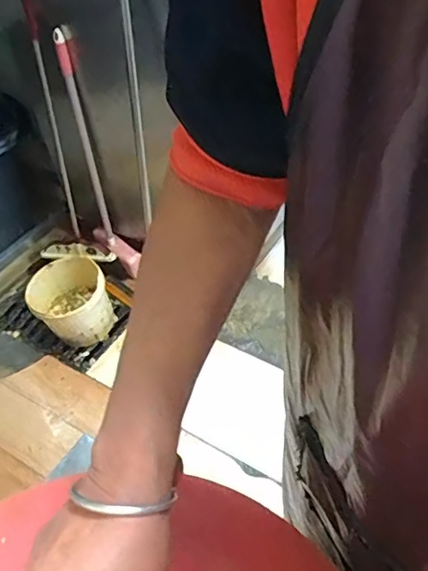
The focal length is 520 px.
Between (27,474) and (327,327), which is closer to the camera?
(327,327)

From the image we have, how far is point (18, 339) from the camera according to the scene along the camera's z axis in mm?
1742

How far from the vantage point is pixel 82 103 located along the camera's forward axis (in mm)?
1535

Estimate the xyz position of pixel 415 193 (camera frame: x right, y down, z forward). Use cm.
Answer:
(6.5, -3.0, 16.9)

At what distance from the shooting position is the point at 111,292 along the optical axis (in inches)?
71.44

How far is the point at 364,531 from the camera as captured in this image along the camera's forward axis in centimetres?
29.4

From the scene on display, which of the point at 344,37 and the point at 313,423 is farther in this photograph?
the point at 313,423

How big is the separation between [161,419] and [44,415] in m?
1.313

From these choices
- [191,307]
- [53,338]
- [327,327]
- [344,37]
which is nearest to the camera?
[344,37]

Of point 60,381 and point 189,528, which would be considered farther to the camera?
point 60,381

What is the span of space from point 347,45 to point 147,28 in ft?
3.654

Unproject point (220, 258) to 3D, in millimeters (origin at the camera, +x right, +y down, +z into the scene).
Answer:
(4, -17, 335)

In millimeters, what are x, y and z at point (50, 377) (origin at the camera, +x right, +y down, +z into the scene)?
(-500, 283, 1606)

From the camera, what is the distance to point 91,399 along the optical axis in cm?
151.9

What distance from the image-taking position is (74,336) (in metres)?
1.650

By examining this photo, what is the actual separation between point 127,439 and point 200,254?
12.1 centimetres

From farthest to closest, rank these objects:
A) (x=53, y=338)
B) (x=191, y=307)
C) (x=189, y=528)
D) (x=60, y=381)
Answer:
(x=53, y=338), (x=60, y=381), (x=189, y=528), (x=191, y=307)

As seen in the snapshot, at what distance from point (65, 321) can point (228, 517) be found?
1.287m

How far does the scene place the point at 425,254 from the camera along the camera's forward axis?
17.0cm

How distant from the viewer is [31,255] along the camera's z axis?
186.0 centimetres

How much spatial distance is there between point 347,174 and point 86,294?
163.1 centimetres

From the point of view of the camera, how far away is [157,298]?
1.081 ft

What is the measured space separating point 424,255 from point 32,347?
1.710 metres
